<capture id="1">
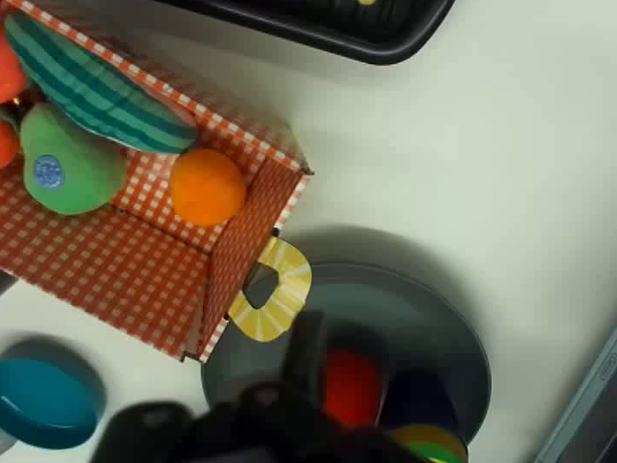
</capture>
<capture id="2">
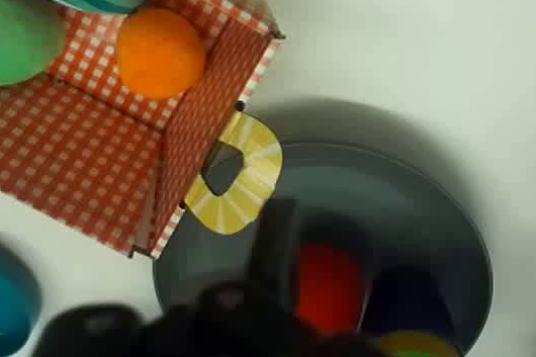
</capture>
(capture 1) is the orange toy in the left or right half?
left
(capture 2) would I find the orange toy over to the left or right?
left
